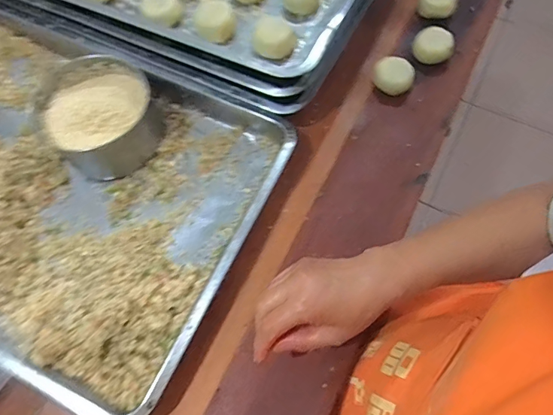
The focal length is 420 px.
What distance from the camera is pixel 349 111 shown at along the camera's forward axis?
59.0 cm

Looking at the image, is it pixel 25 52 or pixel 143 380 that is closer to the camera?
pixel 143 380

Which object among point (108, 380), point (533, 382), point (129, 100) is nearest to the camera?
point (533, 382)

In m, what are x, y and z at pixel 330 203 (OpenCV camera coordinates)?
(0.070, -0.005, 0.543)

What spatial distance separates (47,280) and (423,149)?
0.497 metres

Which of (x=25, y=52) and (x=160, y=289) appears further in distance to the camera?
(x=25, y=52)

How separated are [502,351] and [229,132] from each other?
420 mm

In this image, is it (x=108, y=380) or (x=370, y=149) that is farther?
(x=370, y=149)

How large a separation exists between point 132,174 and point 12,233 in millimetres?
154

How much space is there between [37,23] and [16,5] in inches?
1.44

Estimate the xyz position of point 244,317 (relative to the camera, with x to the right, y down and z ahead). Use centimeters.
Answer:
(-3.7, 12.7, 48.8)

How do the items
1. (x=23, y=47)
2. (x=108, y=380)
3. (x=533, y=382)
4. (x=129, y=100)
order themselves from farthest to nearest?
(x=23, y=47), (x=129, y=100), (x=108, y=380), (x=533, y=382)

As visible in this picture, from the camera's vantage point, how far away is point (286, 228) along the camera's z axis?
535mm

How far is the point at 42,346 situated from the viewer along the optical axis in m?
0.444

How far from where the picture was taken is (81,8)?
0.574m

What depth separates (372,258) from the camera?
1.304ft

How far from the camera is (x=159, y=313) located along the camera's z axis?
1.567ft

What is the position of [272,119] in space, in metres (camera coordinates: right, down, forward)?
(-0.005, -0.112, 0.532)

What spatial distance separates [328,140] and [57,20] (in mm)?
421

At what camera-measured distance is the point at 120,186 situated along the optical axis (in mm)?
552

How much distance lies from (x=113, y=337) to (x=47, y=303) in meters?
0.085

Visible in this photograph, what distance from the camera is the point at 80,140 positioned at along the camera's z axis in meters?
0.537

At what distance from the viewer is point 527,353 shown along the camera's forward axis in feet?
0.793
